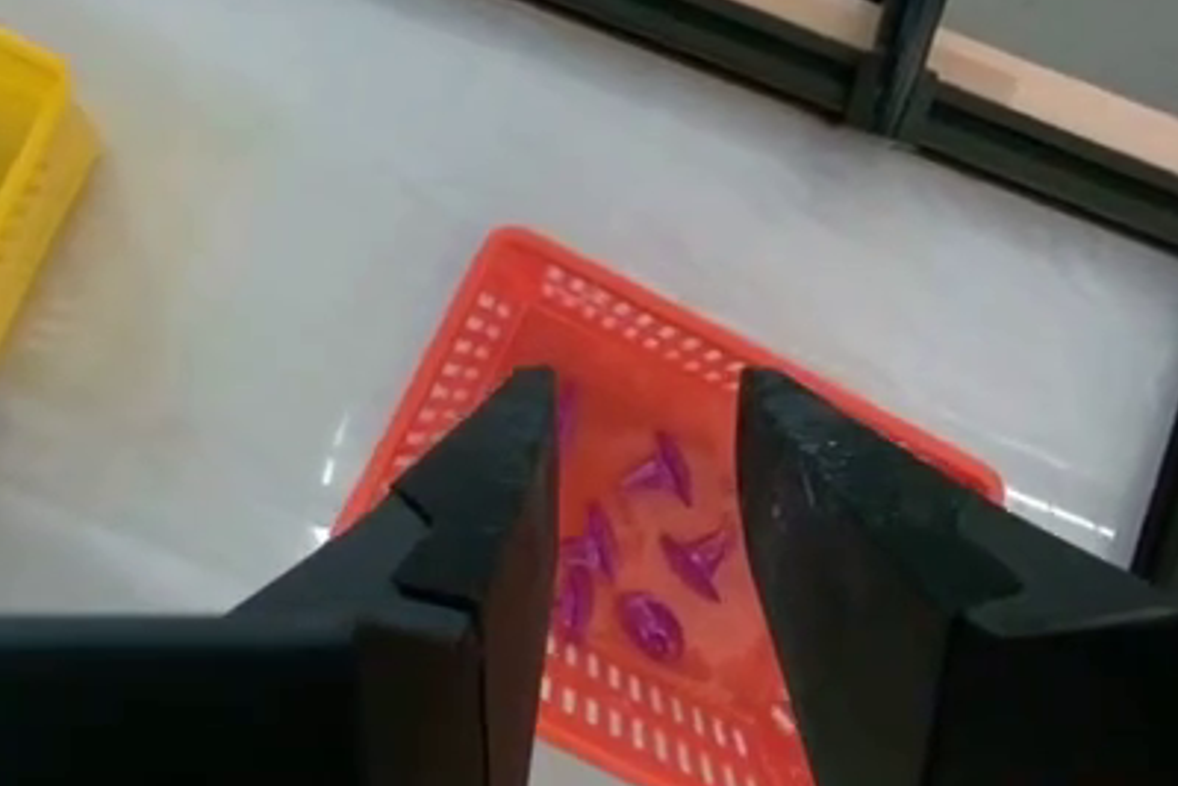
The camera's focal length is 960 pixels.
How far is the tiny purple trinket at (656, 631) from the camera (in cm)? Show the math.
Real size: about 2.6 cm
Opposite edges: (622, 596), (680, 655)
Apparent size = sqrt((680 - 622)^2 + (655 - 596)^2) = 83 px
Depth = focal length * real size / apparent size = 960 * 2.6 / 83 = 30.1 cm
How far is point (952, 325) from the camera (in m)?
0.31
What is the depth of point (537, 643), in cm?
8.6
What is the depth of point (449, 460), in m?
0.08
